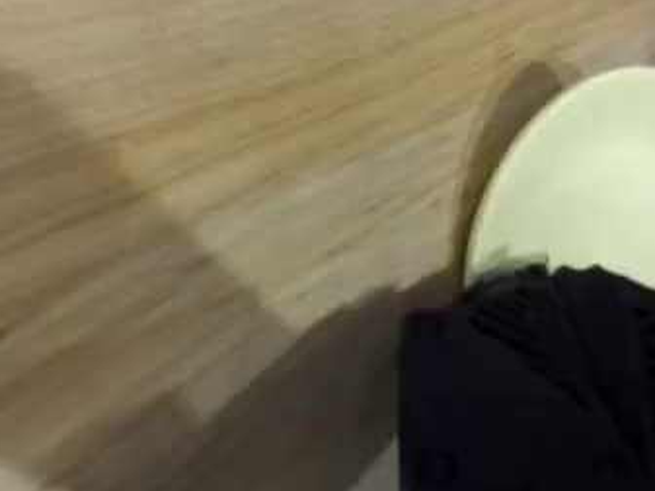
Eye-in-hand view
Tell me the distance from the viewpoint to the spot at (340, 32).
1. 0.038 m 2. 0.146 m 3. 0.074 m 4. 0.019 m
2

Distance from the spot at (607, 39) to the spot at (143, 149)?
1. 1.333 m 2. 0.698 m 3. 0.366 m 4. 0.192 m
4

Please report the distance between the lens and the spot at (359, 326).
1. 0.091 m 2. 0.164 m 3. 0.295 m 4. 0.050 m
2

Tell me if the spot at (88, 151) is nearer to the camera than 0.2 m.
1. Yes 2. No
1

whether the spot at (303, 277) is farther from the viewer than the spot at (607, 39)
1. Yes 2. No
2

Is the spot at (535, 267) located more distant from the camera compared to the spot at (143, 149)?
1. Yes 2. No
1

